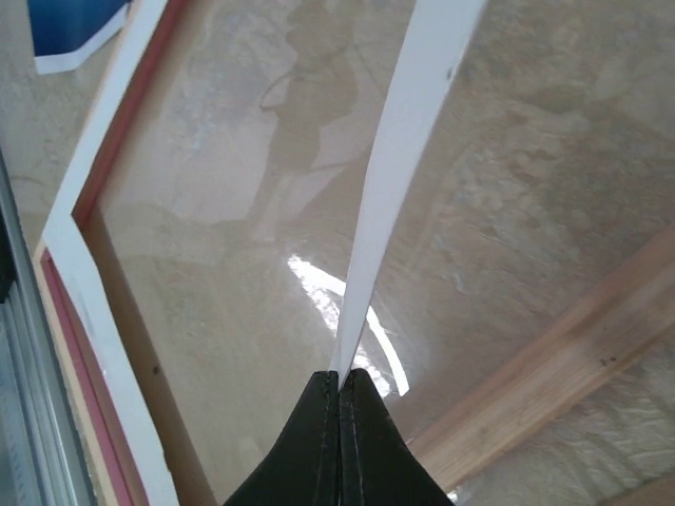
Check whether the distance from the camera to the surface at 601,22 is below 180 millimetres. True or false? true
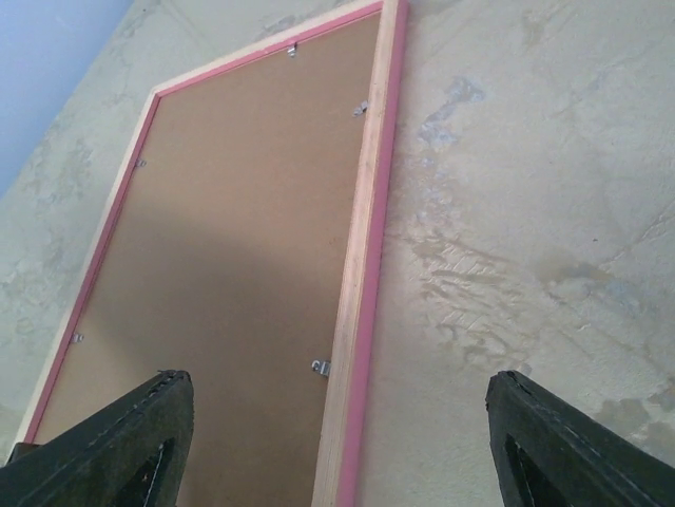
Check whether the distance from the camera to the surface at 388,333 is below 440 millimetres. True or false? true
